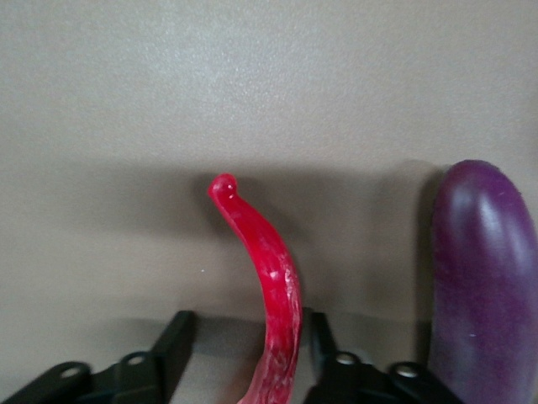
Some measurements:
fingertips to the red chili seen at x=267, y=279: 0.050 m
